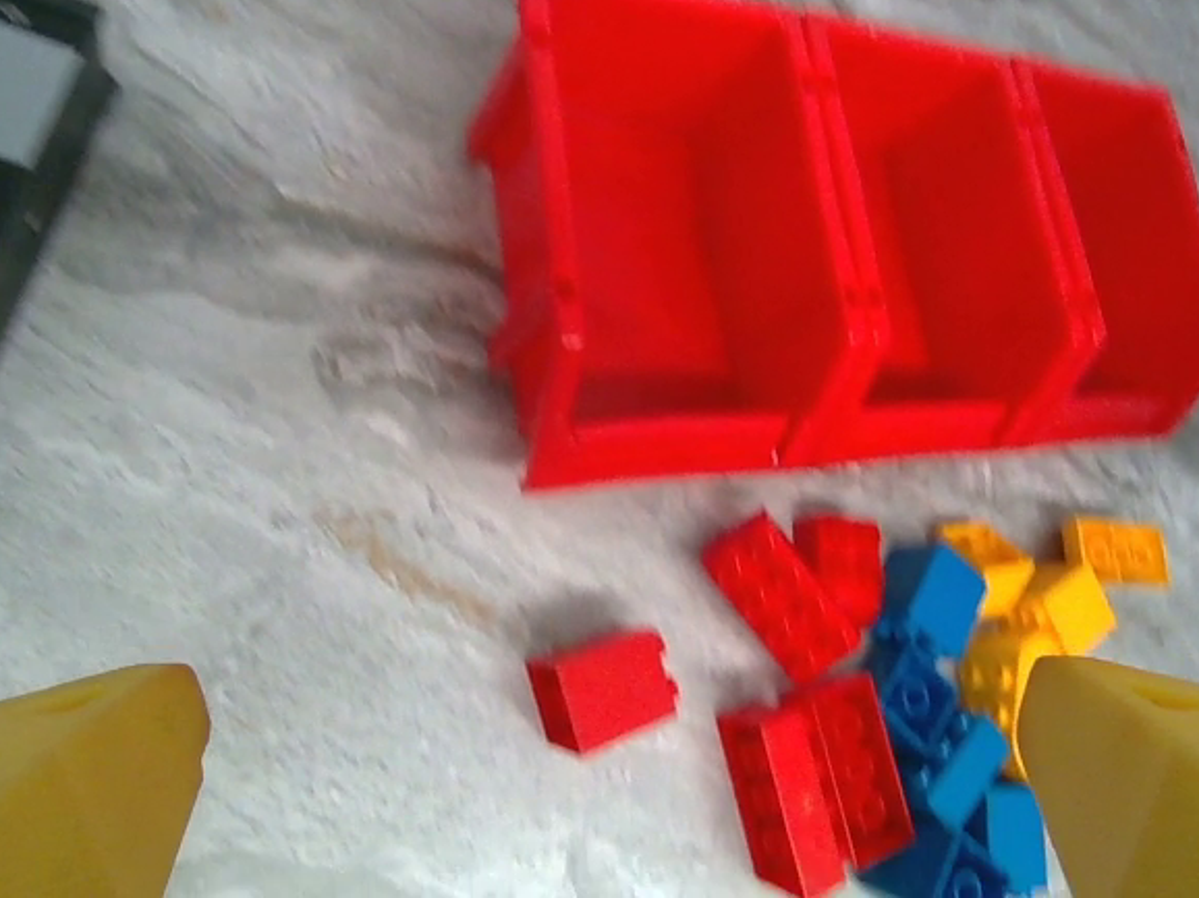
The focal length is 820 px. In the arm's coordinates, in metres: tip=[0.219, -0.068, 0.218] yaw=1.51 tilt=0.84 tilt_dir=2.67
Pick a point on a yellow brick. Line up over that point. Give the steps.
Yellow brick: pixel (1123, 554)
Going straight down, the gripper lands at: (360, 677)
Offset right in the image ~ 0.367 m
Offset up in the image ~ 0.056 m
Image right, in the arm's axes = (cos(yaw), sin(yaw)) = (cos(1.51), sin(1.51)) = (0.061, 0.998)
Image up, in the arm's axes = (-sin(yaw), cos(yaw)) = (-0.998, 0.061)
Move = offset right * image right + offset up * image up = 0.367 * (0.061, 0.998) + 0.056 * (-0.998, 0.061) = (-0.034, 0.370) m
Target = tip + move = (0.219, -0.068) + (-0.034, 0.370) = (0.185, 0.302) m
Distance to move = sqrt((-0.034)**2 + 0.370**2) = 0.372 m
Lined up already (within 0.02 m)? 0.372 >= 0.02, so no
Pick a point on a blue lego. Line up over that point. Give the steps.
Blue lego: pixel (934, 587)
Going straight down, the gripper lands at: (360, 677)
Offset right in the image ~ 0.227 m
Offset up in the image ~ 0.035 m
Image right, in the arm's axes = (cos(yaw), sin(yaw)) = (cos(1.51), sin(1.51)) = (0.061, 0.998)
Image up, in the arm's axes = (-sin(yaw), cos(yaw)) = (-0.998, 0.061)
Move = offset right * image right + offset up * image up = 0.227 * (0.061, 0.998) + 0.035 * (-0.998, 0.061) = (-0.021, 0.229) m
Target = tip + move = (0.219, -0.068) + (-0.021, 0.229) = (0.198, 0.161) m
Distance to move = sqrt((-0.021)**2 + 0.229**2) = 0.230 m
Lined up already (within 0.02 m)? 0.230 >= 0.02, so no
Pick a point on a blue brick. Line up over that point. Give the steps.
Blue brick: pixel (915, 695)
Going straight down, the gripper lands at: (360, 677)
Offset right in the image ~ 0.224 m
Offset up in the image ~ -0.008 m
Image right, in the arm's axes = (cos(yaw), sin(yaw)) = (cos(1.51), sin(1.51)) = (0.061, 0.998)
Image up, in the arm's axes = (-sin(yaw), cos(yaw)) = (-0.998, 0.061)
Move = offset right * image right + offset up * image up = 0.224 * (0.061, 0.998) + (-0.008) * (-0.998, 0.061) = (0.022, 0.223) m
Target = tip + move = (0.219, -0.068) + (0.022, 0.223) = (0.241, 0.155) m
Distance to move = sqrt(0.022**2 + 0.223**2) = 0.224 m
Lined up already (within 0.02 m)? 0.224 >= 0.02, so no
